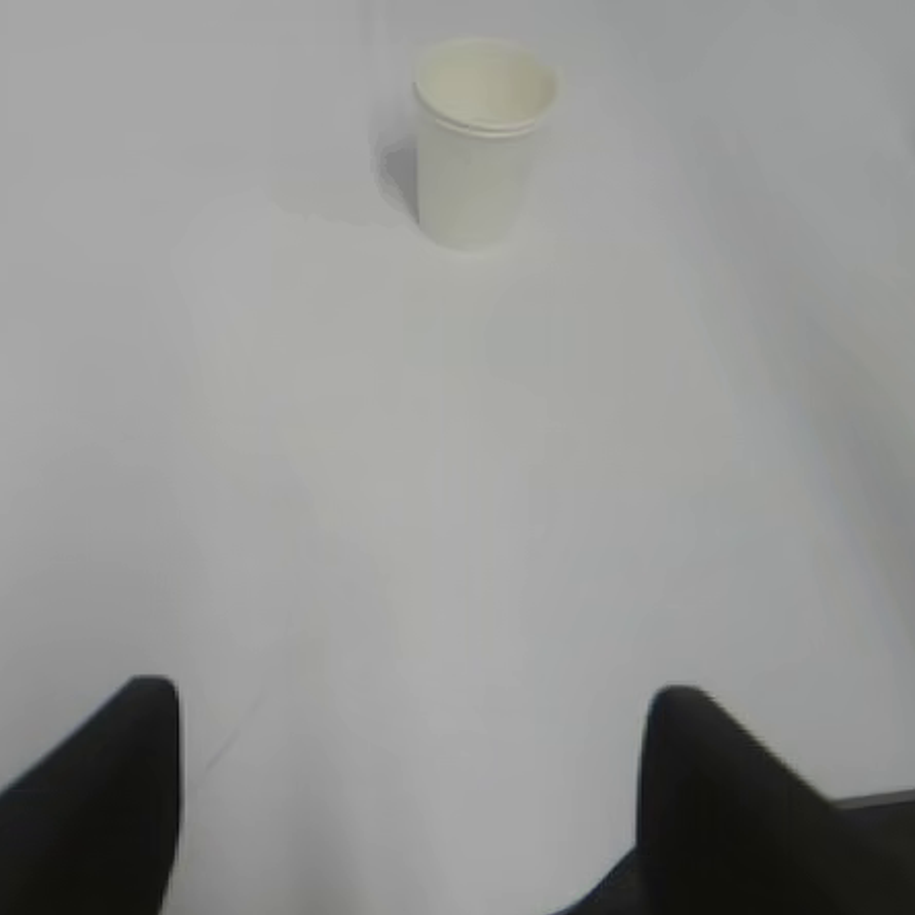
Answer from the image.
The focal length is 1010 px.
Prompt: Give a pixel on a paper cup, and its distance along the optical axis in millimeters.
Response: (x=484, y=142), 476 mm

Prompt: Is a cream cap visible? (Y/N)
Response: N.

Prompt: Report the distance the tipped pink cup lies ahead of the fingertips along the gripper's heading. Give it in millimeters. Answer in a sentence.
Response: I can't find the tipped pink cup in this picture.

